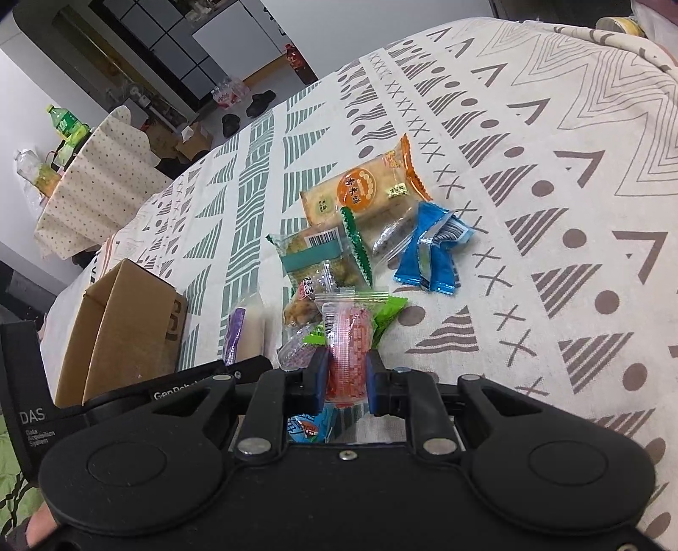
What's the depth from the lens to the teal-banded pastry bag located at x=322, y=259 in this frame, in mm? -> around 216 millimetres
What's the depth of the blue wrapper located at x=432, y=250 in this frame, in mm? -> around 192 millimetres
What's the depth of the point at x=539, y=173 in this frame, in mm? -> around 196 millimetres
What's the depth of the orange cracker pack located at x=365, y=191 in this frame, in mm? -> around 211 millimetres
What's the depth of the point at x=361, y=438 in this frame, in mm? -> around 176 millimetres
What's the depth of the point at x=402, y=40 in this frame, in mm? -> around 407 millimetres
